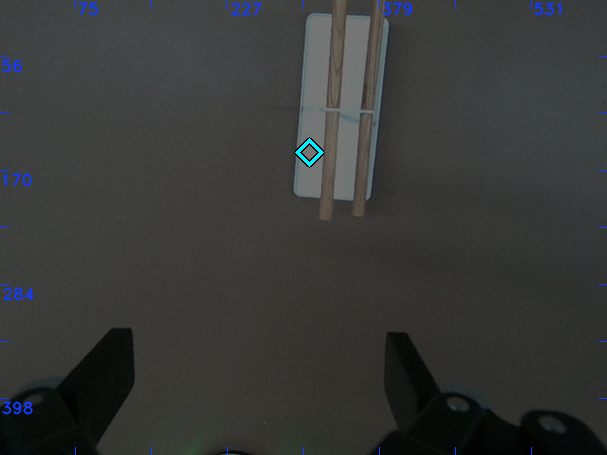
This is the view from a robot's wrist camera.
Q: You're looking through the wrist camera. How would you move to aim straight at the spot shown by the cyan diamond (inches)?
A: 1.6 to the right and 3.3 up
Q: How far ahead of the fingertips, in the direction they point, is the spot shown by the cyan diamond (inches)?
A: 16.6
